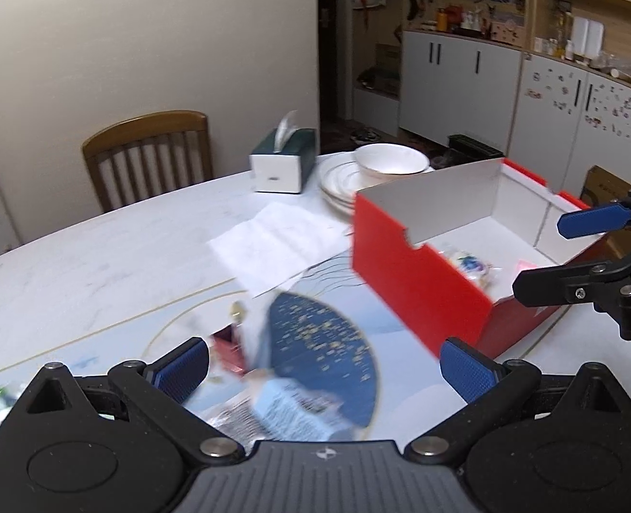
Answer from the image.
Next, the distance between the surface at column 202, row 100 and the surface at column 359, row 384. (in centimetres) No need to be exact.
Answer:
117 cm
How far do you reckon the blurred light-blue packet near column 295, row 408 is from the point near column 228, row 352? (in centimetres) No need to be exact.
Answer:
10 cm
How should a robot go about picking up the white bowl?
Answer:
Grip it gently by the rim and lift it straight up, keeping it level so it doesn't knock the plates beneath it.
Does the blurred light-blue packet near column 295, row 408 or the surface at column 394, row 244 sit farther from the camera?
Answer:
the surface at column 394, row 244
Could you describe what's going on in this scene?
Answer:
A black gripper with blue pads is held over a white table with a blue patterned area. On the table are an open red and white box, a tissue box, some dishes, a white napkin and a few small packets. Behind it are a wooden chair and white kitchen cabinets.
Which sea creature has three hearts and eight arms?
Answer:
An octopus has three hearts and eight arms.
Need depth of the point near column 228, row 352 from the camera. (in centimetres) No need to be exact.
Answer:
31 cm
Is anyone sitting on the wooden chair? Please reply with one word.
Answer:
No
